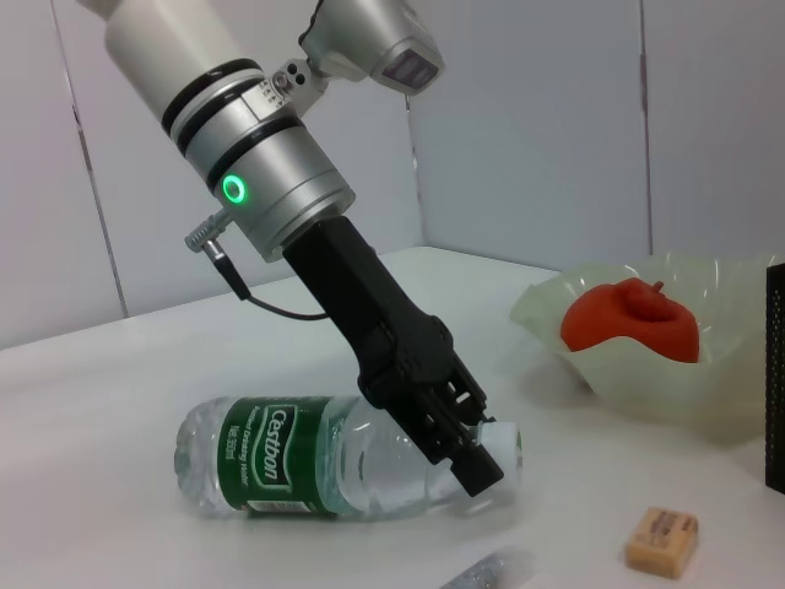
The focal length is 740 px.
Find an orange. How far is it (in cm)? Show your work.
Pixel: (632, 322)
Endpoints: (567, 311), (696, 324)
Span in pixels = √((696 - 567)² + (324 - 311)²) = 130 px
Actual span ≈ 8.1 cm
Depth = focal length · actual span / span in pixels = 740 · 8.1 / 130 = 46.1 cm
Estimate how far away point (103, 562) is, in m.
0.372
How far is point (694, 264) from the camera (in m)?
0.572
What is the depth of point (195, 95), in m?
0.336
